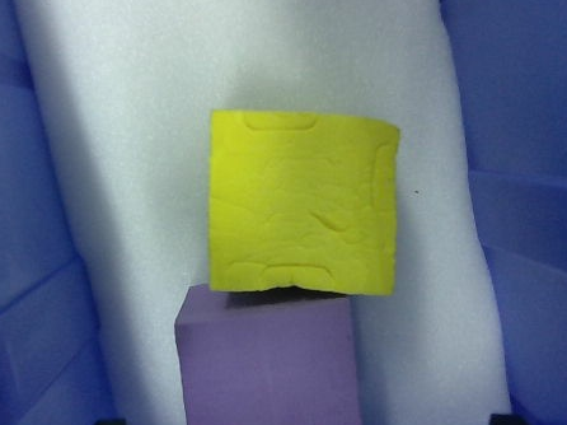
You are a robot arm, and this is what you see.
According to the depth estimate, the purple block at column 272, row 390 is one hundred ninety-one millimetres from the camera.
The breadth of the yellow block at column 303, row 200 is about sixty millimetres.
